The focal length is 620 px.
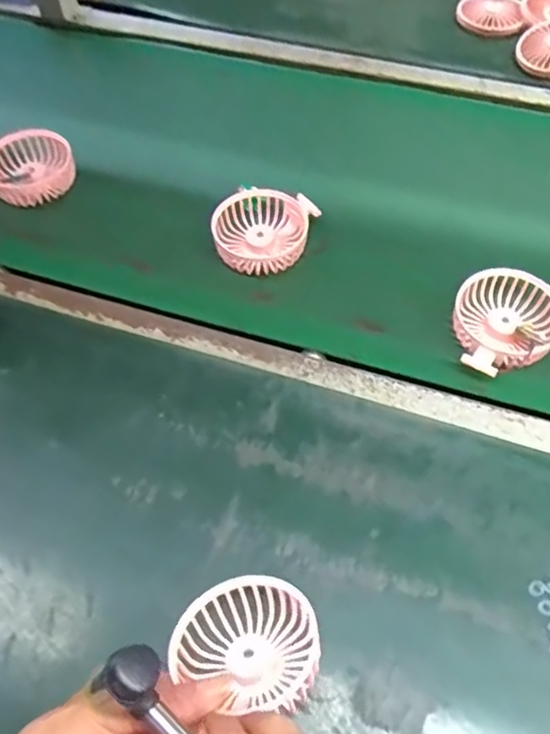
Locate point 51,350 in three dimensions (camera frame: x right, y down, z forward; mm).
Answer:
(-187, -13, 525)

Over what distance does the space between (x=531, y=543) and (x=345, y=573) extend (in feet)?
0.438

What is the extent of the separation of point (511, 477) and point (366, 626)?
156 millimetres

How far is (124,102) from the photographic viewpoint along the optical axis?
103.6 cm

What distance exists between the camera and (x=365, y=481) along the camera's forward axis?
466 millimetres

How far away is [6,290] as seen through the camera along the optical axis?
57.7 cm

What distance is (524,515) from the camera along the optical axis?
44.7 centimetres

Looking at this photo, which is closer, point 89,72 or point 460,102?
point 460,102

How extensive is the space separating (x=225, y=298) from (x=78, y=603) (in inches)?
15.78

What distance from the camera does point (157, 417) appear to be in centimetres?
49.7

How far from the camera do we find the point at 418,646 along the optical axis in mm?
407

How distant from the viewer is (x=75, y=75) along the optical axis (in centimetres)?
100.2

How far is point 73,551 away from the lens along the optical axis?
44.4 cm

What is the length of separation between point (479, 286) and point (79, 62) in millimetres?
729

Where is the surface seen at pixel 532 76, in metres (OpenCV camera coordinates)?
(0.300, -0.338, 0.730)

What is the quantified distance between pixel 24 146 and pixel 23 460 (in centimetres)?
36.5

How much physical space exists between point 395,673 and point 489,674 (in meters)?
0.060

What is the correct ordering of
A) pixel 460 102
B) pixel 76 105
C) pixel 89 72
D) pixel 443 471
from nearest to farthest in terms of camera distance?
1. pixel 443 471
2. pixel 460 102
3. pixel 89 72
4. pixel 76 105

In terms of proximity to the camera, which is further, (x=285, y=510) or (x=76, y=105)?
(x=76, y=105)

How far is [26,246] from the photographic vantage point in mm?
710

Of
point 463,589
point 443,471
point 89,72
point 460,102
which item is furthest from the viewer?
point 89,72

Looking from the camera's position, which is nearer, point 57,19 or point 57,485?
point 57,485

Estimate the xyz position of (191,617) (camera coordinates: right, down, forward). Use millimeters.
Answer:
(-53, 160, 396)
